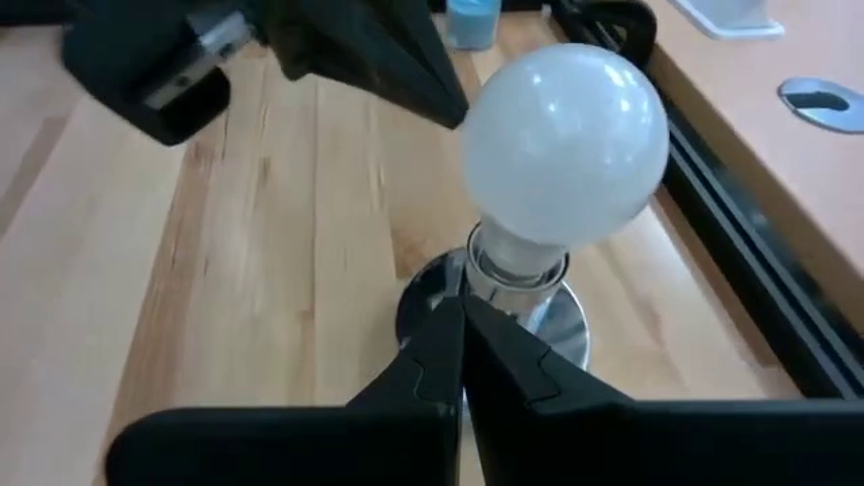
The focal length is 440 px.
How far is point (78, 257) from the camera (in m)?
0.251
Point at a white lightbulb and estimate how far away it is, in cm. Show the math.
Location: (564, 132)
Edges: (472, 198), (657, 93)
Apparent span = √((657 − 472)² + (198 − 93)²) = 213 px
Physical span ≈ 5.5 cm
Depth = focal length × physical span / apparent span = 440 × 5.5 / 213 = 11.4 cm
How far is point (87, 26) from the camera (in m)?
0.128
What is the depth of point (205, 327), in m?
0.227
